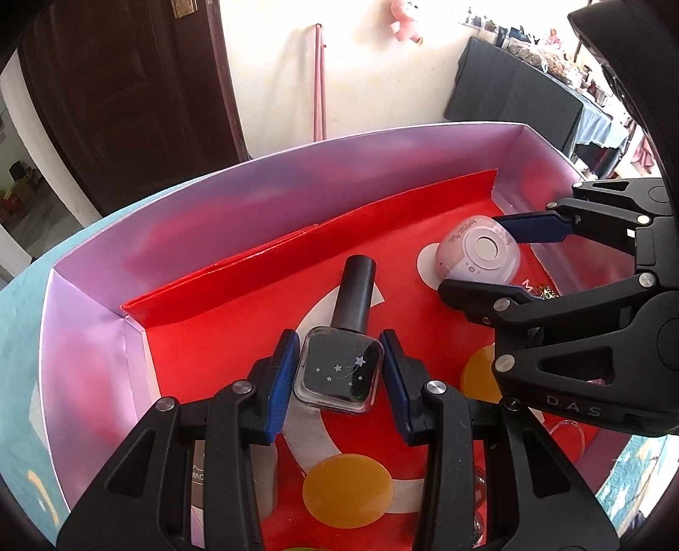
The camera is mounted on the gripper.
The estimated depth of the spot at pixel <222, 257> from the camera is 0.119 meters.
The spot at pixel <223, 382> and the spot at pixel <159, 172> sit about 0.934 meters from each other.
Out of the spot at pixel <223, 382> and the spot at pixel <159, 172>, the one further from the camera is the spot at pixel <159, 172>.
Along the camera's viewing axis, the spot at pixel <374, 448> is 0.100 meters out.
